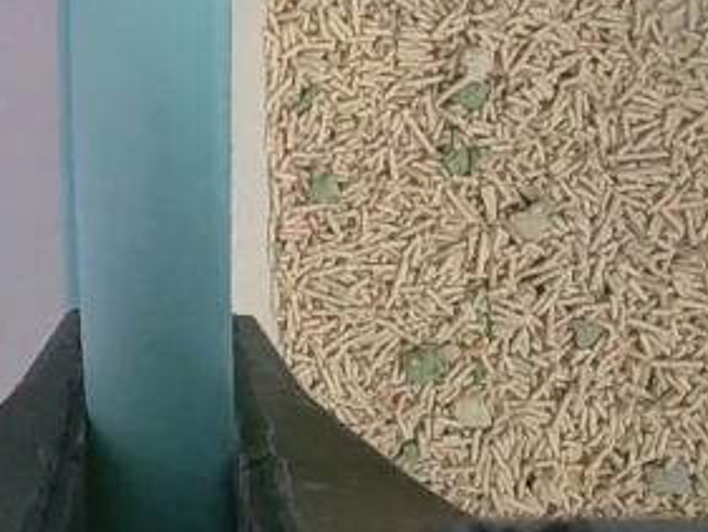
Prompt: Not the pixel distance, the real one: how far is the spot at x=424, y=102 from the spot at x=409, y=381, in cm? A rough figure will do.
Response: 7 cm.

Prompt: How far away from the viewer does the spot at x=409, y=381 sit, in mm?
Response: 248 mm.

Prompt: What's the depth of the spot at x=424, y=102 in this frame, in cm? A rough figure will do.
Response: 24 cm.

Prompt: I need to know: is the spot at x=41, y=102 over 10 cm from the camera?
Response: Yes.

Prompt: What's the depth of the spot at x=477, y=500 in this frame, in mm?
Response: 249 mm.

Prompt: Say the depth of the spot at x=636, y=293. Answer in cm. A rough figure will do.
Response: 24 cm.

